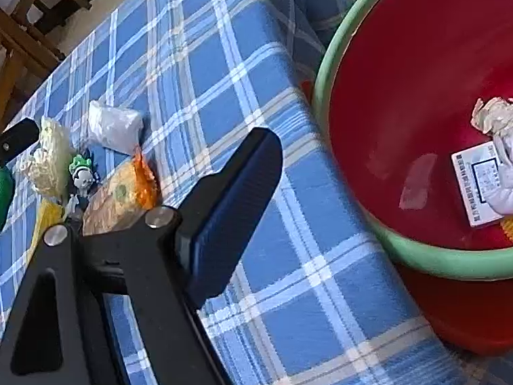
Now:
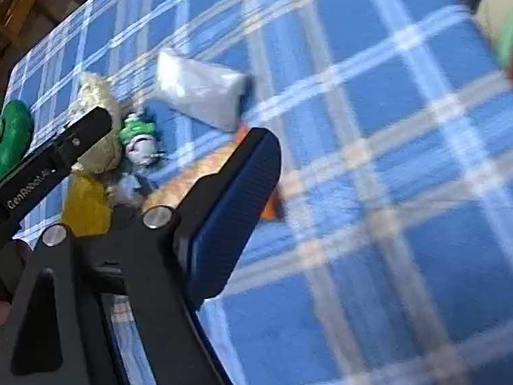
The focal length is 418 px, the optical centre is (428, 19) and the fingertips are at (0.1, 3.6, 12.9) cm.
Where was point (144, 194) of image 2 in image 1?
[83, 208]
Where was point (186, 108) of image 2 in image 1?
[106, 142]
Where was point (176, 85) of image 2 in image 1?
[98, 126]
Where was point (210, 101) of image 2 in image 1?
[118, 133]
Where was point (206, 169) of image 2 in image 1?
[114, 184]
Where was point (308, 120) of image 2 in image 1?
[178, 140]
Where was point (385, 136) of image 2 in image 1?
[219, 145]
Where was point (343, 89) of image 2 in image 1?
[198, 115]
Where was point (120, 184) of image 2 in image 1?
[68, 203]
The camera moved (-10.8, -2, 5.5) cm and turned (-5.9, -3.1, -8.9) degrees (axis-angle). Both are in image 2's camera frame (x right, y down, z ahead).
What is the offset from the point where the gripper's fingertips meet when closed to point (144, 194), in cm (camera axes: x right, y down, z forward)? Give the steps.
In image 1: (83, 208)
Lens distortion: too large to triangulate
Depth ≈ 18.9 cm
Right of the camera ≈ -16.8 cm
Down from the camera ≈ 10.4 cm
Offset = (right, down, depth) − fingertips = (-16.8, 10.4, 18.9) − (0.1, 3.6, 12.9) = (-16.9, 6.8, 6.0) cm
Between the fingers? no
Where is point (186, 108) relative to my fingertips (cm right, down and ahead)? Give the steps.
In image 1: (106, 142)
Lens distortion: too large to triangulate
Depth ≈ 20.6 cm
Right of the camera ≈ -13.9 cm
Down from the camera ≈ 5.1 cm
Offset = (right, down, depth) − fingertips = (-13.9, 5.1, 20.6) − (0.1, 3.6, 12.9) = (-14.0, 1.5, 7.7) cm
Between the fingers? no
